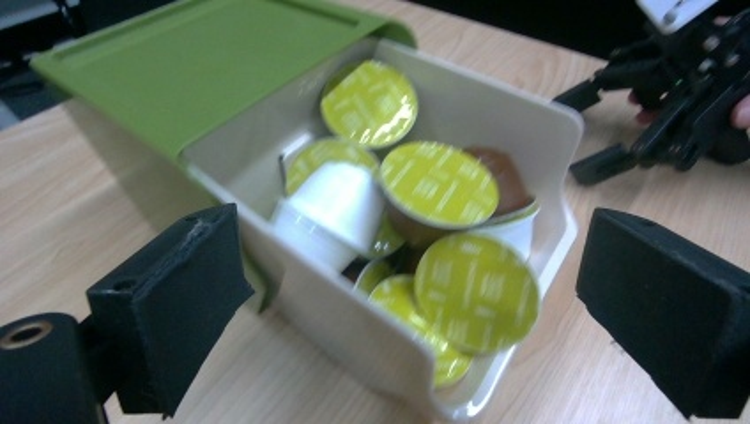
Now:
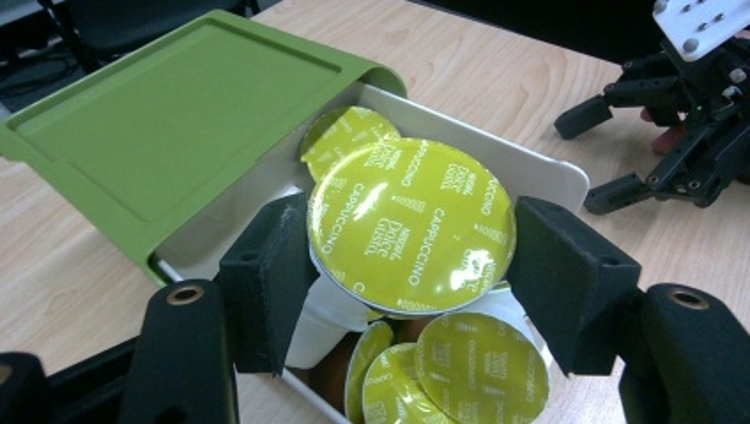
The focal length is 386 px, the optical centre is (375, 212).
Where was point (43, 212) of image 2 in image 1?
[52, 173]
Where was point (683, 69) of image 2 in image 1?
[664, 46]
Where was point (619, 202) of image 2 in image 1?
[607, 170]
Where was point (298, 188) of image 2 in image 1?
[310, 133]
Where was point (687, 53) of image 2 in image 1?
[667, 25]
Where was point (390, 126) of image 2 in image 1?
[405, 79]
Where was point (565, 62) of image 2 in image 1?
[557, 59]
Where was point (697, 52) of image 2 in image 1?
[676, 23]
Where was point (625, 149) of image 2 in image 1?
[613, 132]
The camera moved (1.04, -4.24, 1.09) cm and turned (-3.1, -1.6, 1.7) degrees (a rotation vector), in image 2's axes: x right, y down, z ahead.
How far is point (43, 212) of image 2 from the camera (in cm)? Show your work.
Same point in image 1: (52, 173)
Lens distortion: small
Without the rotation = (52, 173) rotated by (3.1, 1.6, -1.7) degrees = (67, 162)
Disparity in y = 162 - 212 = -50 px
Pixels from centre = 162 - 212 = -50 px
Depth = (focal length * move down - pixels from centre * move ahead) / disparity = (386 * (-4.24) - (-50) * 1.09) / (-50) = (-1636.64 - (-54.5)) / (-50) = -1582.14 / (-50) = 31.6 cm
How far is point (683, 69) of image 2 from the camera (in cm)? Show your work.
Same point in image 1: (664, 46)
Lens distortion: small
Without the rotation = (664, 46) rotated by (3.1, 1.6, -1.7) degrees = (683, 7)
Disparity in y = 7 - 69 = -62 px
Pixels from centre = 7 - 212 = -205 px
Depth = (focal length * move down - pixels from centre * move ahead) / disparity = (386 * (-4.24) - (-205) * 1.09) / (-62) = (-1636.64 - (-223.45)) / (-62) = -1413.19 / (-62) = 22.8 cm
